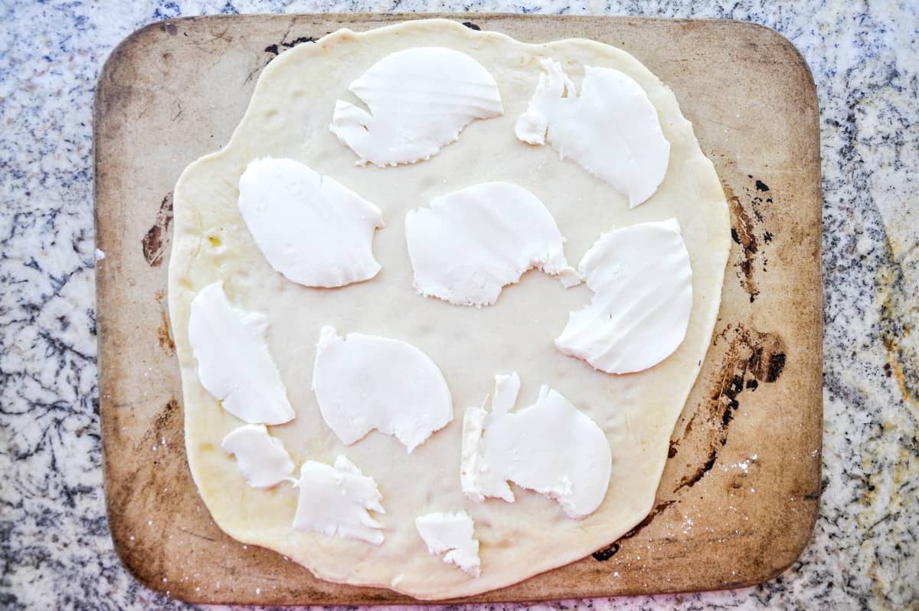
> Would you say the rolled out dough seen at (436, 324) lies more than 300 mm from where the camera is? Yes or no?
yes
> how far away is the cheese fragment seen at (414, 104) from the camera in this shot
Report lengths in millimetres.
423 mm
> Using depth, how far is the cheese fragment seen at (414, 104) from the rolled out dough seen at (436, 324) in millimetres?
114 mm
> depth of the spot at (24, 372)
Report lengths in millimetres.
433 mm
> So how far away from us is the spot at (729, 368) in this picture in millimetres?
432 mm
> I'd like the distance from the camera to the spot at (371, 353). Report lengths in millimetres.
405 mm
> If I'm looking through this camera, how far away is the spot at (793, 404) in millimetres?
432 mm
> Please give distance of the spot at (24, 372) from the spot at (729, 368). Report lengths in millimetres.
372 mm
